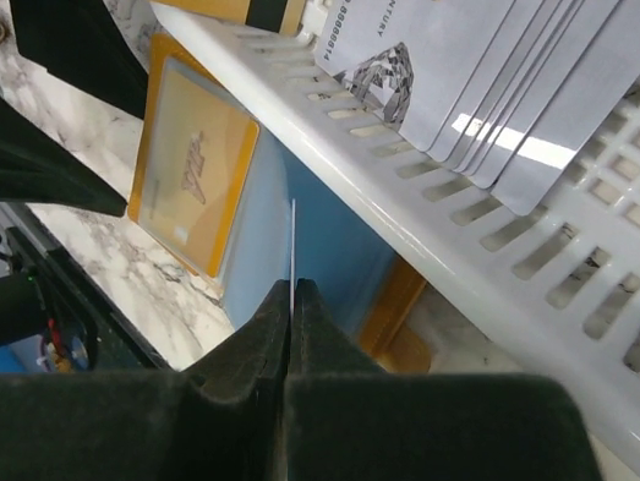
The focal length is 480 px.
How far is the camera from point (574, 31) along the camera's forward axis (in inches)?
4.13

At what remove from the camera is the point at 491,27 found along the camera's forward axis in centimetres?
11.5

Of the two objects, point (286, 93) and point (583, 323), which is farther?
point (286, 93)

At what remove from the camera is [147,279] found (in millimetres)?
313

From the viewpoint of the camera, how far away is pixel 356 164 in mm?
123

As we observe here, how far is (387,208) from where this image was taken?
118 millimetres

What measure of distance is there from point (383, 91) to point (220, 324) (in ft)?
0.55

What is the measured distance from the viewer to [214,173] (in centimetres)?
20.9

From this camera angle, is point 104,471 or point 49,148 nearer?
point 104,471

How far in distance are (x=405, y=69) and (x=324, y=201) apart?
5.1 centimetres

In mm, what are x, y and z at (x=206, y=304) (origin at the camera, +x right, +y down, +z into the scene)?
(-64, 35, 269)

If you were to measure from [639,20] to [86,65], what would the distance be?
0.21 m

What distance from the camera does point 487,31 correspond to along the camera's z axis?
0.12 m

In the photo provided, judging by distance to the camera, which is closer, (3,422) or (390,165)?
(3,422)

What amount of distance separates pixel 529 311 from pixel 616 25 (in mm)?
64

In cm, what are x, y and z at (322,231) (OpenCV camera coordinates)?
(0.1, -0.3, 16.6)

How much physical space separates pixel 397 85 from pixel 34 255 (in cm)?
44.8

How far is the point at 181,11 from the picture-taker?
15.6 cm

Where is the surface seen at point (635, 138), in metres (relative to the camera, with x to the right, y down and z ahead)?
(0.074, -0.024, 0.111)

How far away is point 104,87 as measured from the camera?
227mm

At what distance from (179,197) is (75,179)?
0.05 metres

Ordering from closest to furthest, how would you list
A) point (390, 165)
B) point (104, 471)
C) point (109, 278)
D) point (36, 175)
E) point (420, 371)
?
point (104, 471), point (390, 165), point (420, 371), point (36, 175), point (109, 278)

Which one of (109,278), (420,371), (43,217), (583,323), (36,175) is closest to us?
(583,323)
